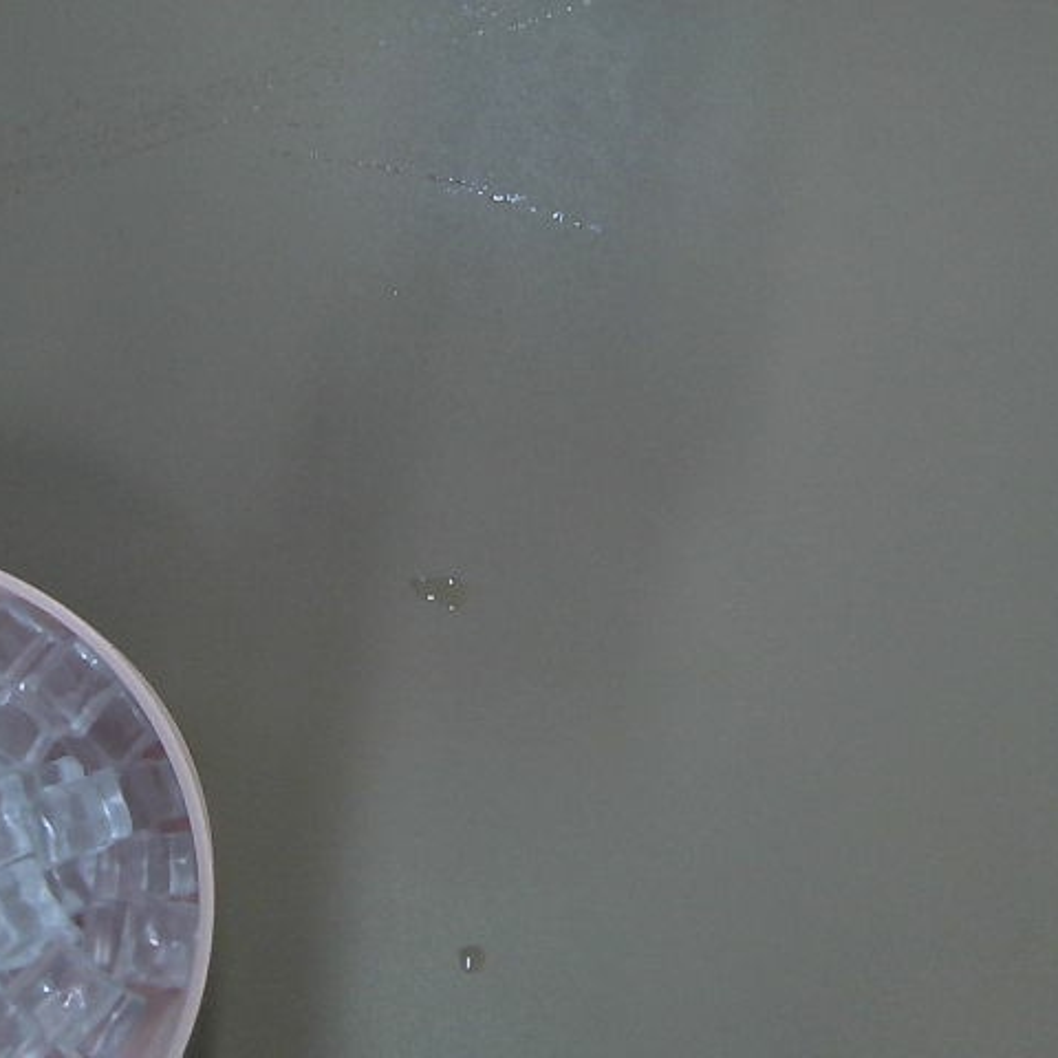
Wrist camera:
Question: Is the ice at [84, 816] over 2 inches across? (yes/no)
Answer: No.

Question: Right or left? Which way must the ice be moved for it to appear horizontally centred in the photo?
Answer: Right.

